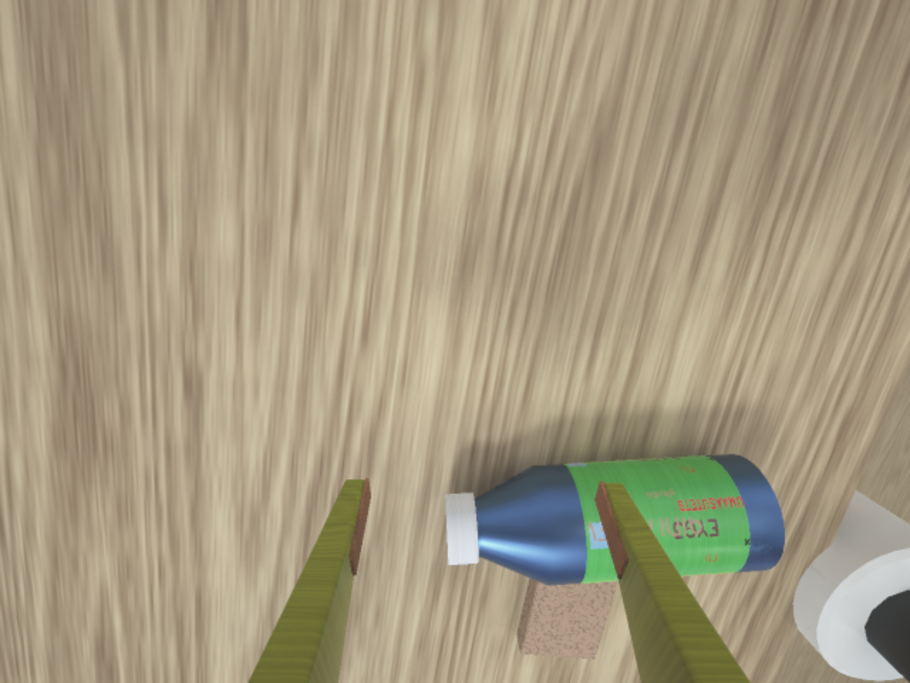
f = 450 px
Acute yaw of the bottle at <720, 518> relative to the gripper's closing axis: 3°
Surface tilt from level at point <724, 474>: 74°
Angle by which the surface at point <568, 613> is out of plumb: 90°
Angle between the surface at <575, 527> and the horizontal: 32°
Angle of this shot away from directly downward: 16°
